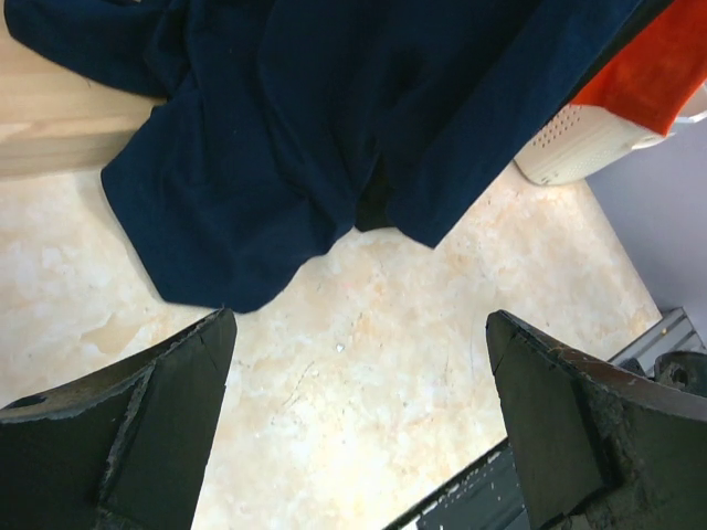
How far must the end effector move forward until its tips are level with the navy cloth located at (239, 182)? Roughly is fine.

It's 22 cm.

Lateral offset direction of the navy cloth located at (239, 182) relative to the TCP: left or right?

Left!

